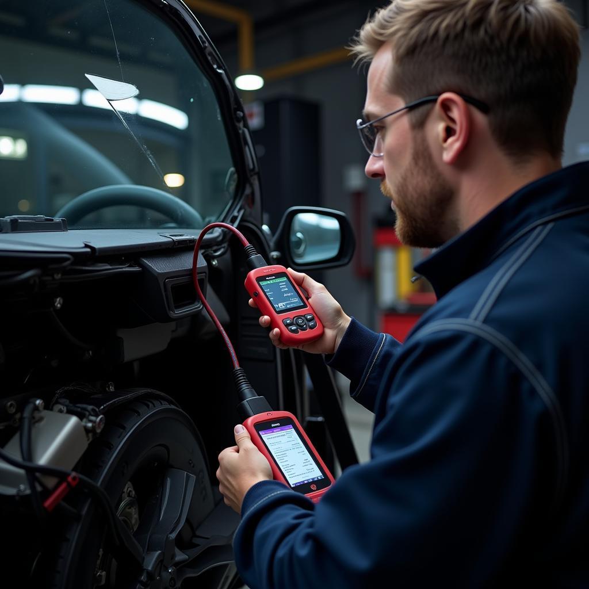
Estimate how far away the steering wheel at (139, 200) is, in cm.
141.9
